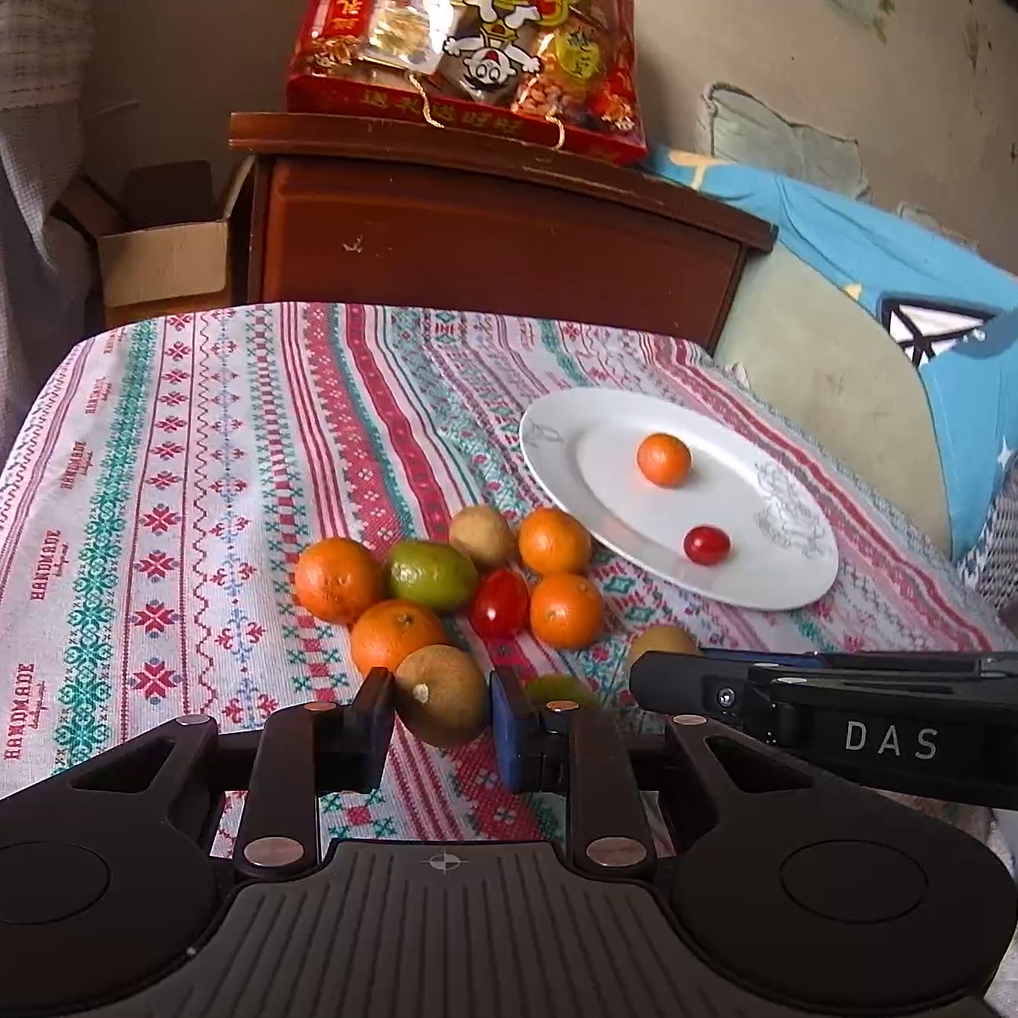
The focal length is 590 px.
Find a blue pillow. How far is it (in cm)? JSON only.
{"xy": [916, 274], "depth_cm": 32.0}
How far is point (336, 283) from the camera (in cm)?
40.0
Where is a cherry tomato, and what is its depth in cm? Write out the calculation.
Position in the image: (498, 601)
Endpoints: (499, 569), (499, 638)
Size in pixels = 638 − 569 = 69 px
Real size ≈ 2.7 cm
Depth = focal length × real size ÷ size in pixels = 590 × 2.7 ÷ 69 = 23.1 cm
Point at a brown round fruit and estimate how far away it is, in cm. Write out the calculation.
Position in the image: (441, 692)
Endpoints: (437, 645), (447, 748)
Size in pixels = √((447 − 437)² + (748 − 645)²) = 103 px
Real size ≈ 2.7 cm
Depth = focal length × real size ÷ size in pixels = 590 × 2.7 ÷ 103 = 15.5 cm
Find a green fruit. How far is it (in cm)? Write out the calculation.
Position in the image: (432, 573)
Endpoints: (385, 559), (475, 590)
Size in pixels = √((475 − 385)² + (590 − 559)²) = 95 px
Real size ≈ 3.6 cm
Depth = focal length × real size ÷ size in pixels = 590 × 3.6 ÷ 95 = 22.4 cm
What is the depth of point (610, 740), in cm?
9.0
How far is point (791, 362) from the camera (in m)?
0.47
